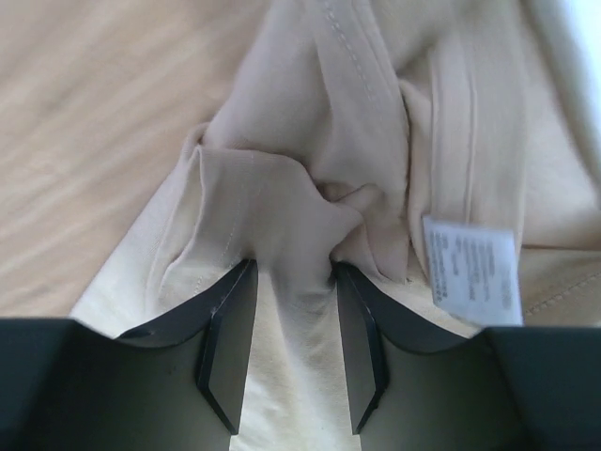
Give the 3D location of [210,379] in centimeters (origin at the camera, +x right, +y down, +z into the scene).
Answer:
(-1.9, 3.2, 7.6)

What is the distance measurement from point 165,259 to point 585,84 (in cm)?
16.7

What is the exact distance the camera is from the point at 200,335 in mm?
74

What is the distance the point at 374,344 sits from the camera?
0.250ft

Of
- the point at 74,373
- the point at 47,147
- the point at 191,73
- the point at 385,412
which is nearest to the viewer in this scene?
the point at 74,373

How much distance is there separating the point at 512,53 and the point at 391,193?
0.183ft

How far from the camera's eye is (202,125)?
14.3 cm

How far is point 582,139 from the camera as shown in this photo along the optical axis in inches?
4.43

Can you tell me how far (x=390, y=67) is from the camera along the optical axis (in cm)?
11.8

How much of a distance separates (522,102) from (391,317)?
0.263ft

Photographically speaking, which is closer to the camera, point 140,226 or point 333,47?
point 333,47

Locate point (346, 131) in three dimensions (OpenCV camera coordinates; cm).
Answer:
(1.5, -3.2, 12.7)

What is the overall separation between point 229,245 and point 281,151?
47 millimetres

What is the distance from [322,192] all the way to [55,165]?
129 mm

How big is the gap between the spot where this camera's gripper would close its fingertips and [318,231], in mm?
19

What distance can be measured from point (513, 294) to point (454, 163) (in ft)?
0.170

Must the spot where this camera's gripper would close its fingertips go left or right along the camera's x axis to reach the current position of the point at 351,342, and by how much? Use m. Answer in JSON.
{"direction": "right", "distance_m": 0.017}

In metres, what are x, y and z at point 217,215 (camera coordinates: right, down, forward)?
(-0.034, -0.004, 0.149)

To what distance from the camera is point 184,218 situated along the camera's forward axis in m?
0.157

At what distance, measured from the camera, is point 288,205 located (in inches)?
5.70

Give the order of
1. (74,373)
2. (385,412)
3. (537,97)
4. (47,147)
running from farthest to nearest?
(47,147)
(537,97)
(385,412)
(74,373)

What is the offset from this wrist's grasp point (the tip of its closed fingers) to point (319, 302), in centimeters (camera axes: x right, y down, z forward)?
(1.0, 1.5, 0.9)

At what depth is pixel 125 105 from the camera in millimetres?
149

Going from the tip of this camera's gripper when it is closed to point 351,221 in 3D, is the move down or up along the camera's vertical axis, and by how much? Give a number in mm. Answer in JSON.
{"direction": "up", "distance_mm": 19}

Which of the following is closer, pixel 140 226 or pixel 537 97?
pixel 537 97

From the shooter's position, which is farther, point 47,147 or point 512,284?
point 47,147

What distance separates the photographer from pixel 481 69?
0.112 metres
